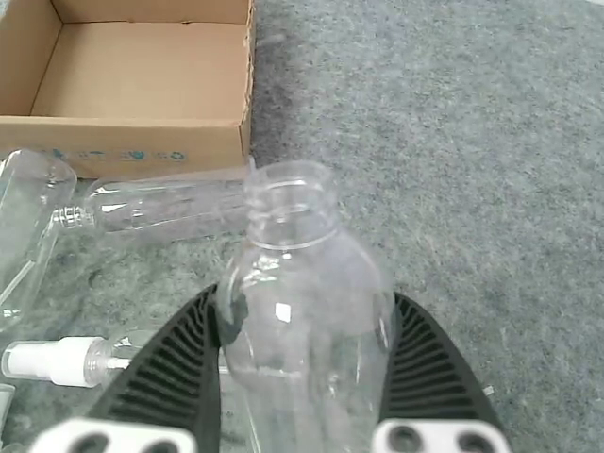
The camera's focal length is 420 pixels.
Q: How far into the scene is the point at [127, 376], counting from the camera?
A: 0.090 metres.
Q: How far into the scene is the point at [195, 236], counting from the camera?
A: 0.262 metres.
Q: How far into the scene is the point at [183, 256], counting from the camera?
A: 0.257 metres.
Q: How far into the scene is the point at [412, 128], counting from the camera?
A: 0.299 metres.
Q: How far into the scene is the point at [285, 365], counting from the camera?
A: 0.121 metres.
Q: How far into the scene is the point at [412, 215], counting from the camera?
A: 0.268 metres.
